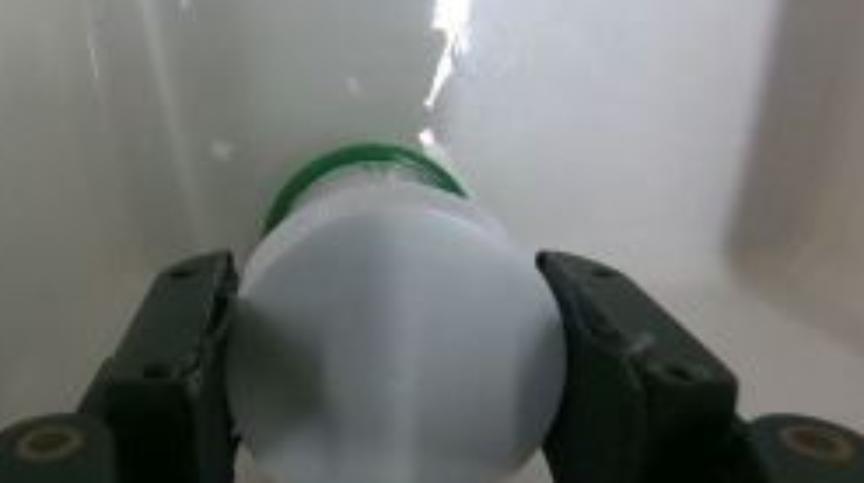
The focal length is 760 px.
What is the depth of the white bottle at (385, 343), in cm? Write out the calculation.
True size ≈ 3.9 cm
Edges: (268, 467), (498, 227)
Apparent size = sqrt((498 - 268)^2 + (467 - 227)^2) = 332 px
Distance = focal length * true size / apparent size = 760 * 3.9 / 332 = 8.9 cm
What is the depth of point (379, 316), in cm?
8.7
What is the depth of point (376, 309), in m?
0.09
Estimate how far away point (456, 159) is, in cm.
16.0
